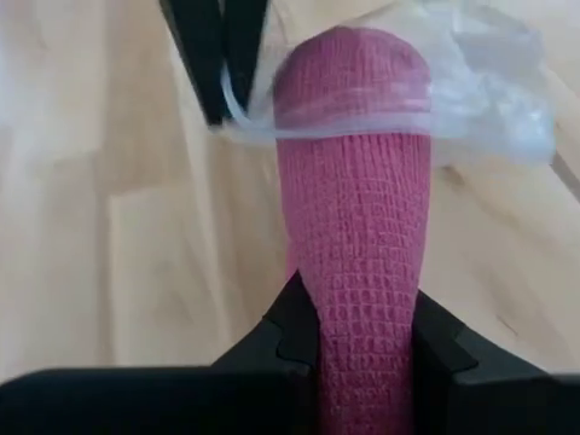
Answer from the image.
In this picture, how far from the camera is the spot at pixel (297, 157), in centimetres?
Approx. 9.2 cm
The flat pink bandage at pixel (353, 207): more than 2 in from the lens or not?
Yes
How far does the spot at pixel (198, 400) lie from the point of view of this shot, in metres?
Approx. 0.036 m
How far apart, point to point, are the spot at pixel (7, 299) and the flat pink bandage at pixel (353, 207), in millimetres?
Approx. 177 mm
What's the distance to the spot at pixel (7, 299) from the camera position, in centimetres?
Approx. 18.3 cm
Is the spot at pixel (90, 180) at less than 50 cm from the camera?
Yes
